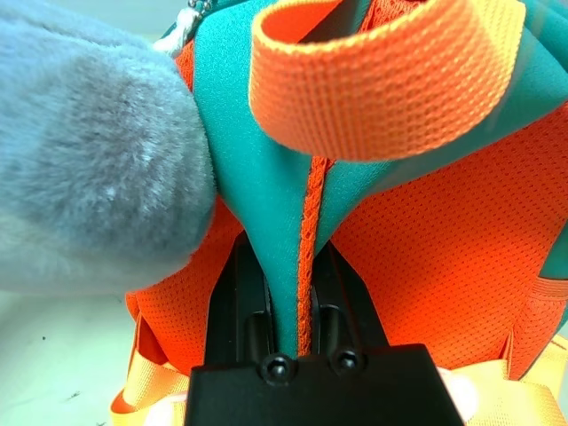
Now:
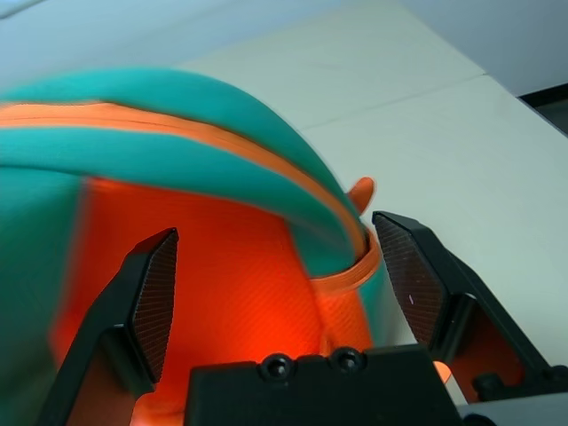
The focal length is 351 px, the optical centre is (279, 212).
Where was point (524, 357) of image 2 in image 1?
on the gripper
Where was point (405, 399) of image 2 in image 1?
on the gripper
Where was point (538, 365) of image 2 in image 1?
on the gripper
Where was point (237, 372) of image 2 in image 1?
on the gripper
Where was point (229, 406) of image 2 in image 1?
on the gripper
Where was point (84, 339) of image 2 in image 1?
on the gripper
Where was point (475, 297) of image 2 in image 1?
on the gripper
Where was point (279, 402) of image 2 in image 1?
on the gripper
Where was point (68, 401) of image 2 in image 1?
on the gripper
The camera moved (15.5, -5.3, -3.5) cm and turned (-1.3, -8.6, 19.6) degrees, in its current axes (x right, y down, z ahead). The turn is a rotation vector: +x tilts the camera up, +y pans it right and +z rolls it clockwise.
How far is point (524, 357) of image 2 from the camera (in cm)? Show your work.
Same point in image 1: it moves with the camera, so can't triangulate
Depth ≈ 6.8 cm
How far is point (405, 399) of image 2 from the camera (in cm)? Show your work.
Same point in image 1: it moves with the camera, so can't triangulate
Depth ≈ 5.9 cm
